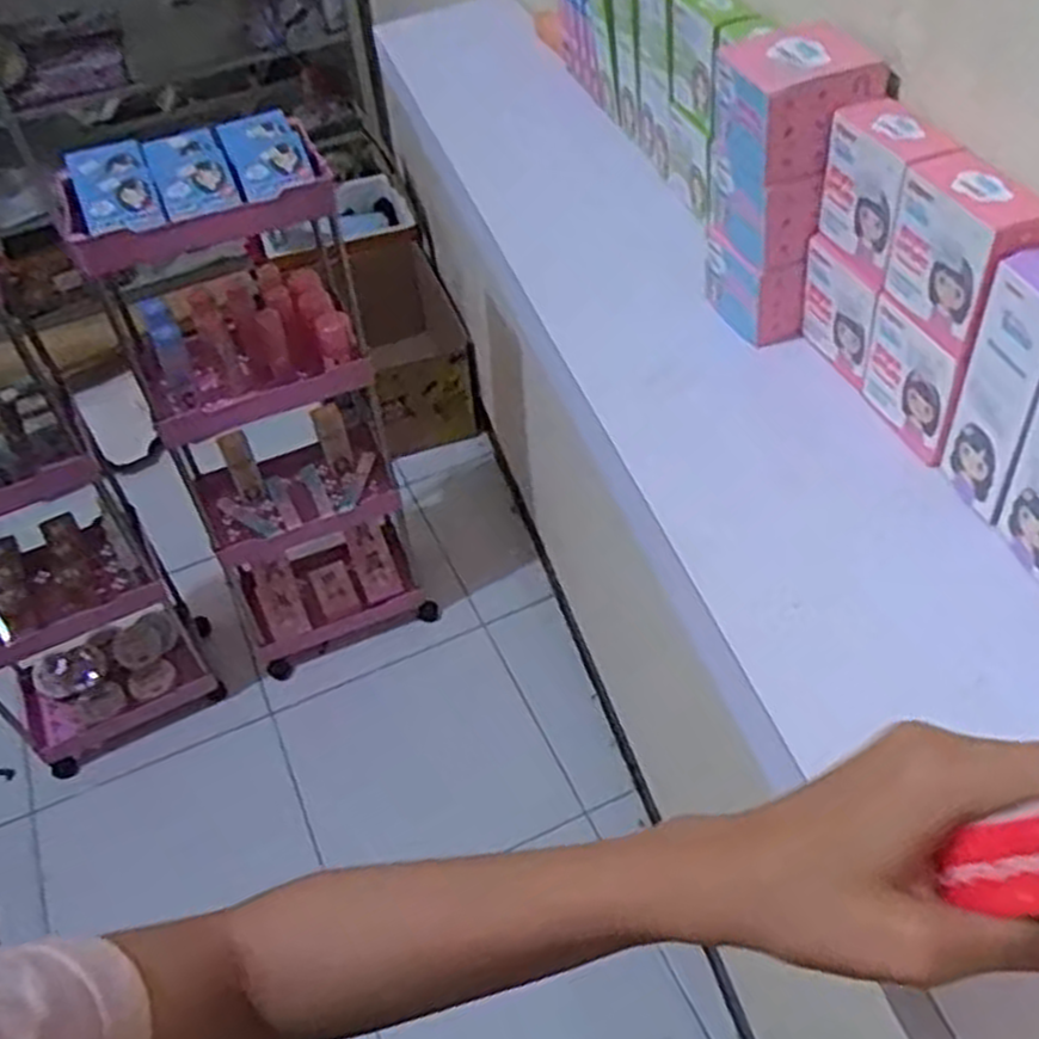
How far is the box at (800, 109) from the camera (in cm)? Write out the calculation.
Edges: (717, 94), (886, 94)
Physical size ≈ 8.4 cm
Apparent size = 886 - 717 = 169 px
Focal length ≈ 940 px
Distance from the camera = focal length * physical size / apparent size = 940 * 8.4 / 169 = 46.7 cm
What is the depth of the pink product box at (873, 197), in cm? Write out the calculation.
Edges: (908, 110), (829, 240)
Physical size ≈ 7.2 cm
Apparent size = sqrt((908 - 829)^2 + (240 - 110)^2) = 152 px
Distance from the camera = focal length * physical size / apparent size = 940 * 7.2 / 152 = 44.5 cm
